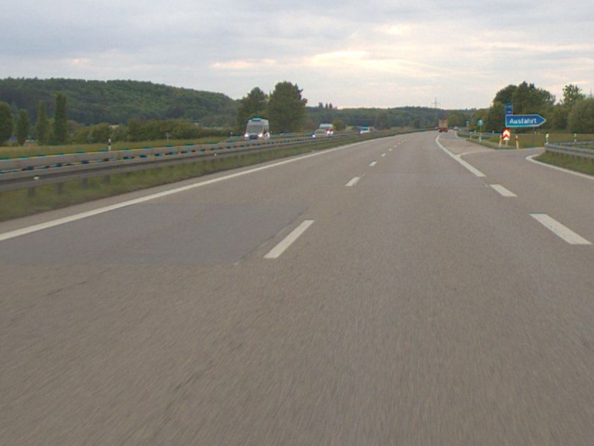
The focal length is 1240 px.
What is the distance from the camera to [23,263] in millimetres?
14627

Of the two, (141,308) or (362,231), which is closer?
(141,308)

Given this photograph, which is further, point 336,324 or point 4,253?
point 4,253

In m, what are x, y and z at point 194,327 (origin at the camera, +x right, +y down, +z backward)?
(-0.78, 0.76, -9.92)

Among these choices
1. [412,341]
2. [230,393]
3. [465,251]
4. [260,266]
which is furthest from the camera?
[465,251]

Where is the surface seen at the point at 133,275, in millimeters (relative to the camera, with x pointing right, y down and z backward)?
(-1682, 507, -13247)

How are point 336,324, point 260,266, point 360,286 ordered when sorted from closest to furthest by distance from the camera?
point 336,324
point 360,286
point 260,266

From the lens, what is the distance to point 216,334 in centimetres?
939

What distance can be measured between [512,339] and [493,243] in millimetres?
7809

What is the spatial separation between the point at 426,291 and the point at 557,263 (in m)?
3.00

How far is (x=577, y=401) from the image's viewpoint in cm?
701

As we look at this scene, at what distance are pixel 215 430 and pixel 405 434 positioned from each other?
3.24ft

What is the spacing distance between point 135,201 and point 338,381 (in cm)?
1876

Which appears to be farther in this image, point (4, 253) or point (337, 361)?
point (4, 253)

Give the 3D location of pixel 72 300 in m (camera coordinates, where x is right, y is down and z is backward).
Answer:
(-1.97, 0.64, -11.42)

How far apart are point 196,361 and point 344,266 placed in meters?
5.81

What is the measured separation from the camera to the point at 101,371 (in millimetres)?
8143

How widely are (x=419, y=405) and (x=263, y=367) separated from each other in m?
1.45

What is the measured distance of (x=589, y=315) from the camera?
10184 mm

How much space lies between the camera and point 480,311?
34.4 ft

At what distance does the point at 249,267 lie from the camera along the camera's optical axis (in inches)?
547

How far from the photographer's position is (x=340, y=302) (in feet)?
36.6

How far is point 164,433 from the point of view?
641 cm
